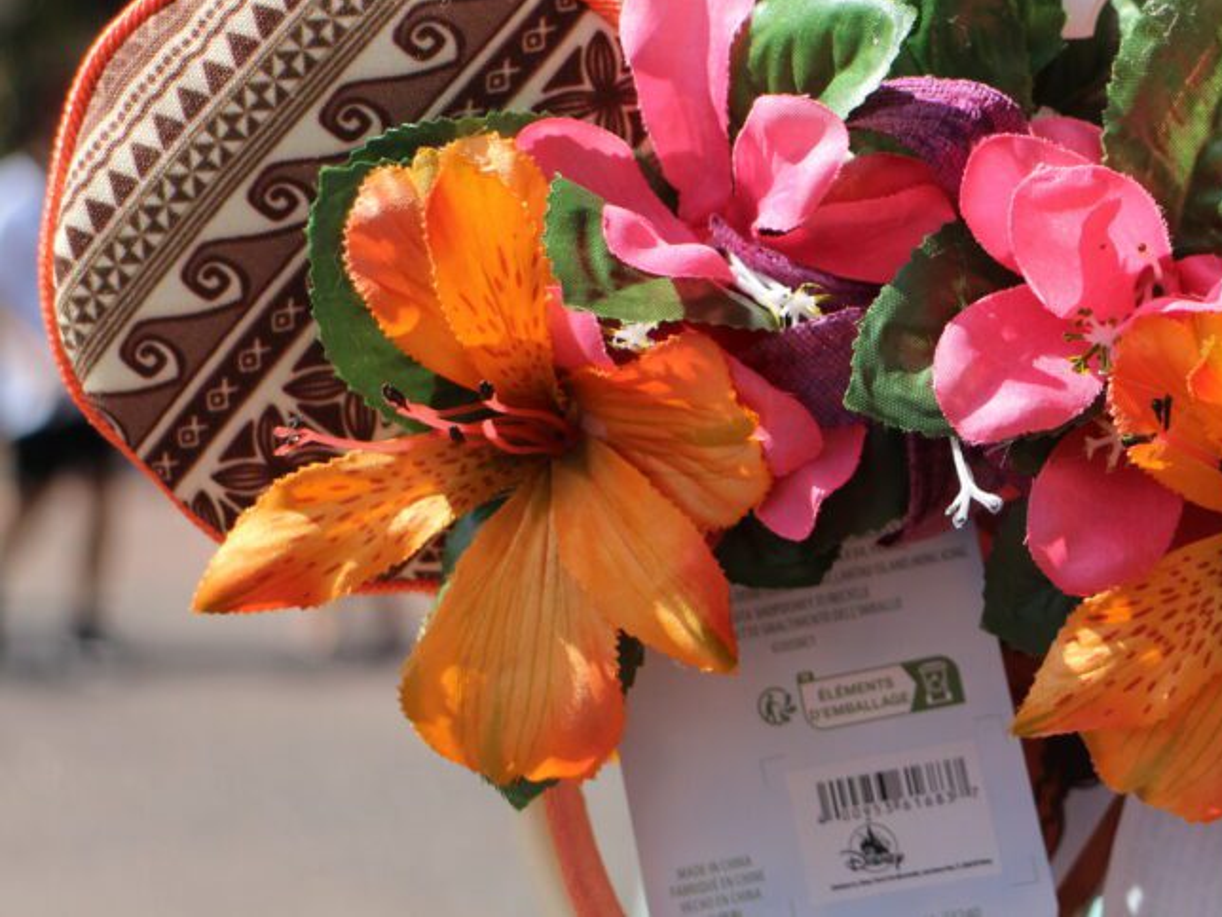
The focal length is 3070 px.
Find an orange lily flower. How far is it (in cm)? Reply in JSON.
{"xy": [515, 445], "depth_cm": 43.4}
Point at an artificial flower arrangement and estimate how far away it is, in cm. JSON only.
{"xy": [944, 374], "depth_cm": 41.2}
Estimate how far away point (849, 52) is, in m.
0.431
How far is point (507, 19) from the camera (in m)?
0.452
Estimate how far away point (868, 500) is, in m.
0.439
